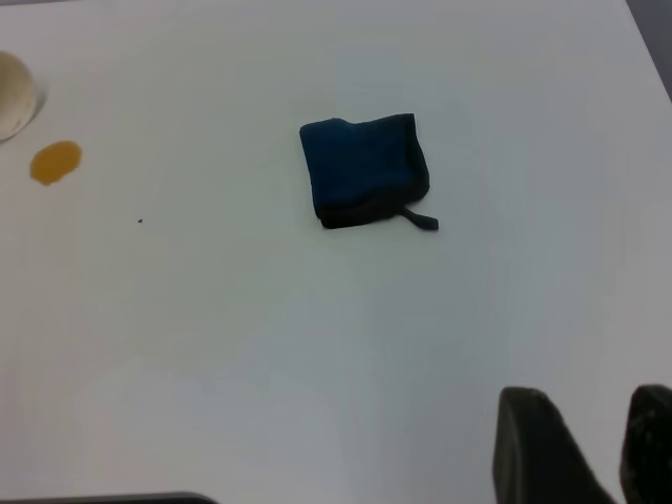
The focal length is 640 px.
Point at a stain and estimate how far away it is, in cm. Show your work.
Location: (55, 162)
Endpoints: (31, 178), (77, 145)
Span in the image = √((77 - 31)² + (178 - 145)²) = 57 px
True span ≈ 5.3 cm
Depth = focal length × true span / span in the image = 640 × 5.3 / 57 = 59.5 cm
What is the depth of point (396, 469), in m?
0.455
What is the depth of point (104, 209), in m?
0.592
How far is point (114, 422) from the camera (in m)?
0.486
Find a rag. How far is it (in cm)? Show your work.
Location: (362, 168)
Endpoints: (312, 188), (426, 166)
Span in the image = √((426 - 312)² + (188 - 166)²) = 116 px
True span ≈ 10.6 cm
Depth = focal length × true span / span in the image = 640 × 10.6 / 116 = 58.5 cm
